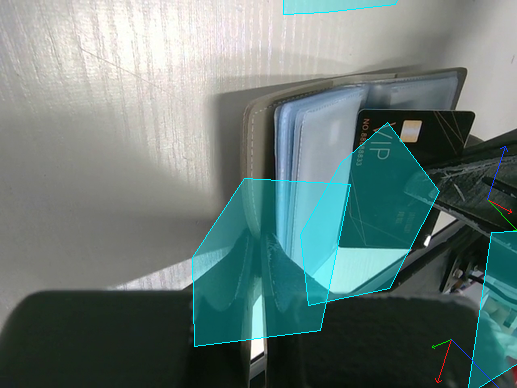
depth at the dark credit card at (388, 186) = 15.6 centimetres
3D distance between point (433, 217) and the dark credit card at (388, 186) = 3.1 centimetres
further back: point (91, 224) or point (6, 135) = point (91, 224)
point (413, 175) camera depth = 15.0 centimetres
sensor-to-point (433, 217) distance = 16.2 centimetres
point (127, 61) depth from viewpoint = 8.7 centimetres
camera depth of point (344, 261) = 21.1 centimetres
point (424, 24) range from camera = 15.9 centimetres
